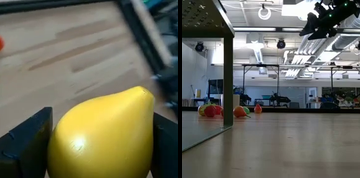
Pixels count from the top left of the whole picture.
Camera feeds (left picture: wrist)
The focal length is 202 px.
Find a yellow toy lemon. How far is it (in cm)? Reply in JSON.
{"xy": [100, 140], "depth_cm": 7.7}
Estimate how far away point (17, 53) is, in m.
0.435
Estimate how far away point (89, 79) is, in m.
0.532
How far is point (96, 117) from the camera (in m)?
0.083
